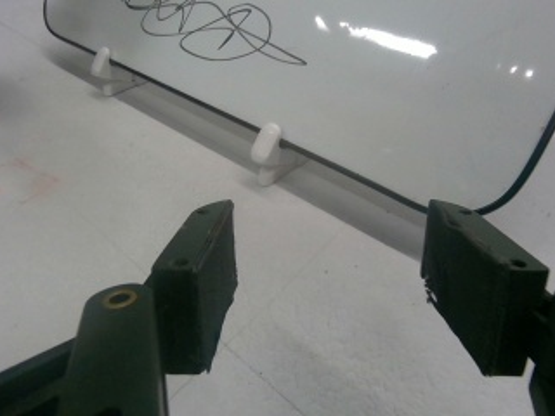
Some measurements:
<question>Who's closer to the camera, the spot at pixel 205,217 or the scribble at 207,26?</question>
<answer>The spot at pixel 205,217</answer>
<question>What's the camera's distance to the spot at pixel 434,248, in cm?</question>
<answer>About 9.2 cm</answer>
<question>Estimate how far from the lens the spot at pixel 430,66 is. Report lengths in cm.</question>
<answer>About 16.7 cm</answer>
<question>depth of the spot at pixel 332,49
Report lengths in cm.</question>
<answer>About 19.3 cm</answer>
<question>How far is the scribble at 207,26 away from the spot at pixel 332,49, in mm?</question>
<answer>About 92 mm</answer>
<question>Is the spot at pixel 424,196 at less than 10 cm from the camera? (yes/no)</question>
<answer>No</answer>
